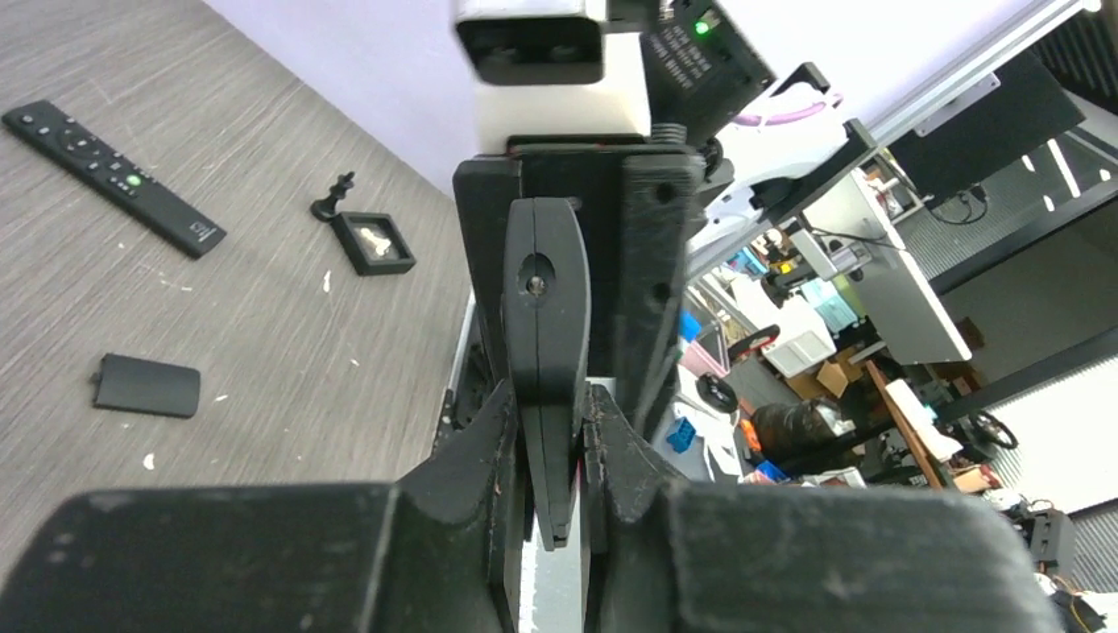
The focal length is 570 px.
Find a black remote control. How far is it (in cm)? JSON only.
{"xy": [40, 124], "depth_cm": 41.3}
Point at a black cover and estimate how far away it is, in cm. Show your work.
Pixel: (153, 388)
Opposite edges: (144, 412), (150, 362)
Apparent span = sqrt((150 - 144)^2 + (412 - 362)^2) = 50 px
Actual span: about 3.5 cm
Depth = focal length * actual span / apparent span = 570 * 3.5 / 50 = 39.9 cm
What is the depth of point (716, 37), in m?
0.23
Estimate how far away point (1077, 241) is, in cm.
362.6
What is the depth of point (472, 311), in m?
0.70
